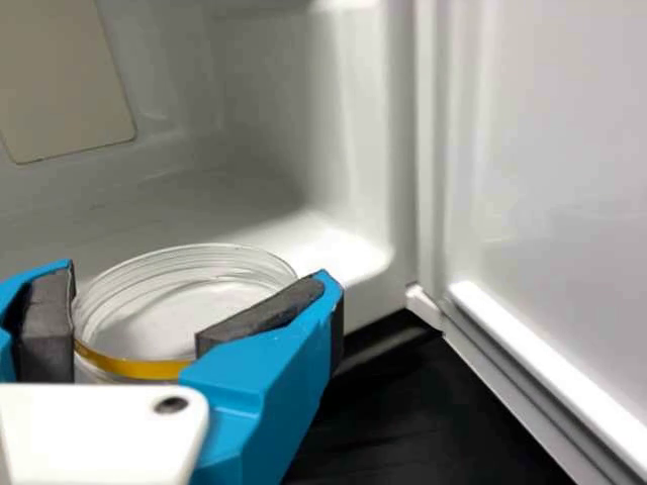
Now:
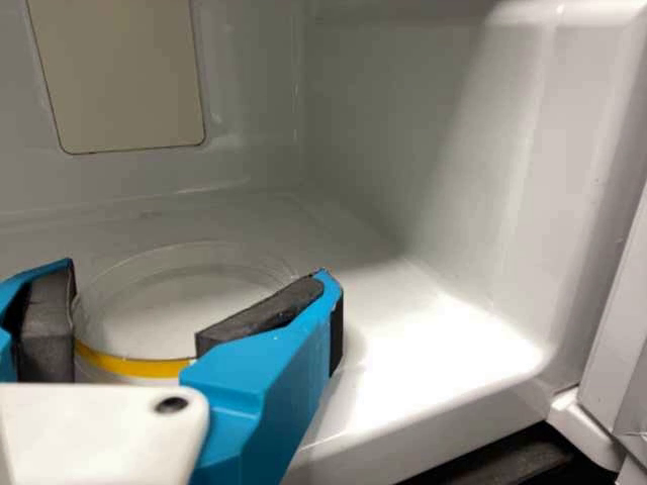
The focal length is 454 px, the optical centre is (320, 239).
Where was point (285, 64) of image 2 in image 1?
[196, 58]
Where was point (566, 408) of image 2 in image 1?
[415, 294]
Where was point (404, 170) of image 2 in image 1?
[291, 134]
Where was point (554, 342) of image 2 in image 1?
[391, 244]
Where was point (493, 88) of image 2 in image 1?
[323, 61]
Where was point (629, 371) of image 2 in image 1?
[432, 253]
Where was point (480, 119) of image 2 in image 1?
[321, 86]
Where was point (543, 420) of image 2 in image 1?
[404, 308]
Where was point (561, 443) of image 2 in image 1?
[420, 323]
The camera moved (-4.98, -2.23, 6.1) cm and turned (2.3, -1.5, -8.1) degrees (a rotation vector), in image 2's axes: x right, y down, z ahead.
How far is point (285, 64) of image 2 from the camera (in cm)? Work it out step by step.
In image 1: (196, 58)
Lens distortion: small
Without the rotation = (196, 58) rotated by (-2.3, 1.5, 8.1) degrees = (235, 65)
Disparity in x = 235 - 285 = -50 px
Pixels from centre = 235 - 320 = -85 px
Depth = (focal length × move right - pixels from centre × move ahead) / disparity = (454 × (-4.98) - (-85) × 6.1) / (-50) = (-2260.92 - (-518.5)) / (-50) = -1742.42 / (-50) = 34.8 cm
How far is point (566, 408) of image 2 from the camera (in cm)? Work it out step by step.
In image 1: (415, 294)
Lens distortion: small
Without the rotation = (415, 294) rotated by (-2.3, 1.5, 8.1) degrees = (418, 327)
Disparity in x = 418 - 566 = -148 px
Pixels from centre = 418 - 320 = 98 px
Depth = (focal length × move right - pixels from centre × move ahead) / disparity = (454 × (-4.98) - 98 × 6.1) / (-148) = (-2260.92 - 597.8) / (-148) = -2858.72 / (-148) = 19.3 cm
